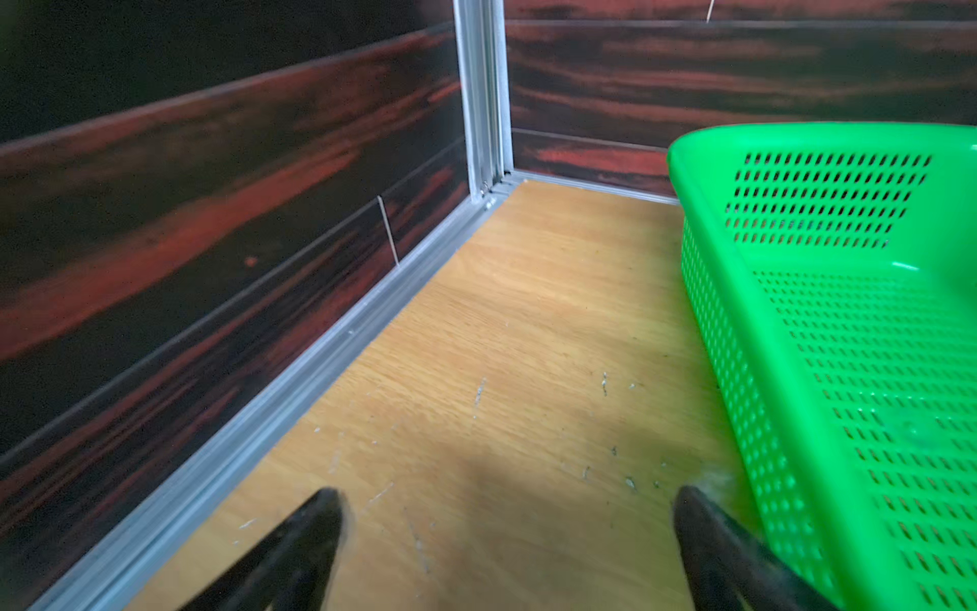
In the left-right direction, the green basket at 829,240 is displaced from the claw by 26.4 cm to the right.
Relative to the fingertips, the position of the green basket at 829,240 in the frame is higher.
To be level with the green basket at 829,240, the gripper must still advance 20.6 cm.
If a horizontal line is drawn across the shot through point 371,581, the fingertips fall above it.
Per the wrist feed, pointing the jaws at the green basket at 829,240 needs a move up.
